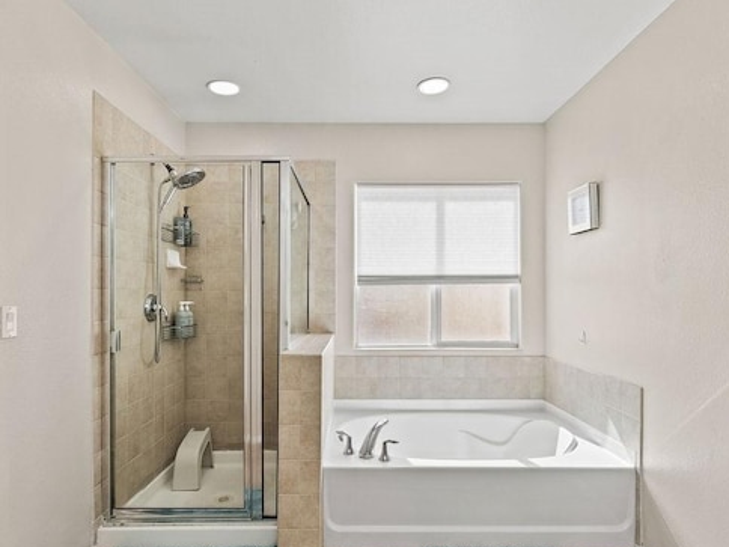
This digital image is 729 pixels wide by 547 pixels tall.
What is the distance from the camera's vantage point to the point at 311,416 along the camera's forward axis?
231 centimetres

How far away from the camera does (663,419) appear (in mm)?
2231

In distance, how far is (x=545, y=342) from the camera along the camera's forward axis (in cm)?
357

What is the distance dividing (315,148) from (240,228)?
4.44 ft

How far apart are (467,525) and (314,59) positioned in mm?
2336

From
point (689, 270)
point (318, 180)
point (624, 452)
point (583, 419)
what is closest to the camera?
point (689, 270)

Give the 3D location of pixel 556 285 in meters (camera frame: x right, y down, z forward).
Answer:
(1.22, 0.08, 3.40)

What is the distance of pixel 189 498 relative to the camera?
2441 mm

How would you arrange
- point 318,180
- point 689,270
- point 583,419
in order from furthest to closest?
1. point 318,180
2. point 583,419
3. point 689,270

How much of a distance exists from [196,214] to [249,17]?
0.87 m

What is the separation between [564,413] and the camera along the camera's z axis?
128 inches

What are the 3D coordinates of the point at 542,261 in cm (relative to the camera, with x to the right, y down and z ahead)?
(121, -8, 361)

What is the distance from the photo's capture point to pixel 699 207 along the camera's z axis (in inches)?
79.2

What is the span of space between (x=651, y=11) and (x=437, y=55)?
0.89 m

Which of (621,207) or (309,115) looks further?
(309,115)

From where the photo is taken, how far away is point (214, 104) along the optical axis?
3.22 metres

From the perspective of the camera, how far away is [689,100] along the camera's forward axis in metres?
2.08

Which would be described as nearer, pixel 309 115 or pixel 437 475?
pixel 437 475

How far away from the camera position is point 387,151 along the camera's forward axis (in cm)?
358

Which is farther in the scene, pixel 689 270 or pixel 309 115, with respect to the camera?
pixel 309 115

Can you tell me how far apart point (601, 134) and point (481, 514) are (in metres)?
1.99

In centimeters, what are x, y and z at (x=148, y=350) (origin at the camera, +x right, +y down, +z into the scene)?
(-101, 36, 243)

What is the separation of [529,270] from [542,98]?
1.11 meters
